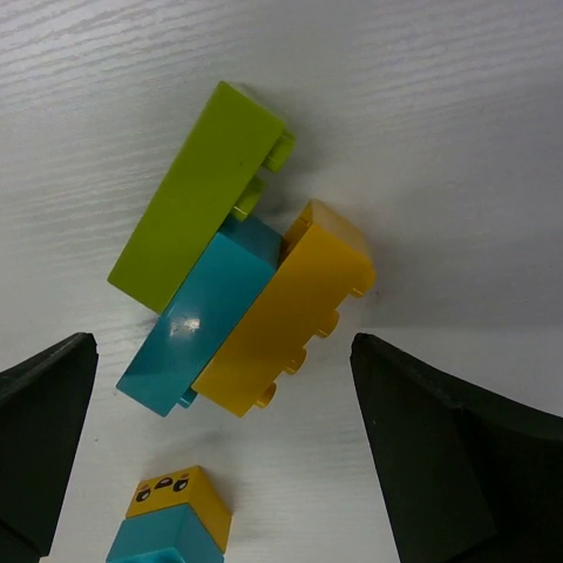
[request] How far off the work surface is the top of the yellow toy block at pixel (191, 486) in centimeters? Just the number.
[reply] 1.5
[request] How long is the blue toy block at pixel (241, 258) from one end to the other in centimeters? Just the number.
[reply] 6.9
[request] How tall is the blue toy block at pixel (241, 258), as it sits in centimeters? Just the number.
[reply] 3.1
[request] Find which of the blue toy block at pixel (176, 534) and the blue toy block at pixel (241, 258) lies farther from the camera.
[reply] blue toy block at pixel (176, 534)
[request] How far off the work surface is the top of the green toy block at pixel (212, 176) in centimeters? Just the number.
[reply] 3.0
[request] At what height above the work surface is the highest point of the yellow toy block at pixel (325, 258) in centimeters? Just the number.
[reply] 3.0
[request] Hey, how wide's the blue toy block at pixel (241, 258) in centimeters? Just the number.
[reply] 1.9
